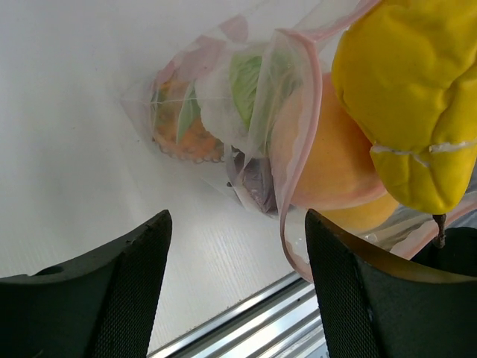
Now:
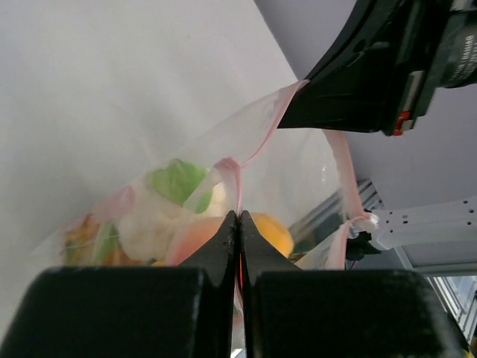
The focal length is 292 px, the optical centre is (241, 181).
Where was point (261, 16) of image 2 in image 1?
out of view
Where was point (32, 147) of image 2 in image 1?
[62, 85]
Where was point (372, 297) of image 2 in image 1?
on the gripper
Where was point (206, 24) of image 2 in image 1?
out of view
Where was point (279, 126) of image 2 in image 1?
moved
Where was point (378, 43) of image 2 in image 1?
out of view
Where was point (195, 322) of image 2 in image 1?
on the gripper
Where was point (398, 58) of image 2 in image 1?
out of view
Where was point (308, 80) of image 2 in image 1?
moved
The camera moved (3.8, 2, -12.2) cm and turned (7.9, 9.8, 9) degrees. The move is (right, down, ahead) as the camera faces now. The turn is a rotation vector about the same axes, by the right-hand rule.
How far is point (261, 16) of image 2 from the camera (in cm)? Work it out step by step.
Match in image 1: out of view, so can't triangulate
Depth by eye ≈ 82.0 cm
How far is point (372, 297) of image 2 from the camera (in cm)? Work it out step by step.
Match in image 1: it moves with the camera, so can't triangulate
Depth by eye ≈ 3.2 cm
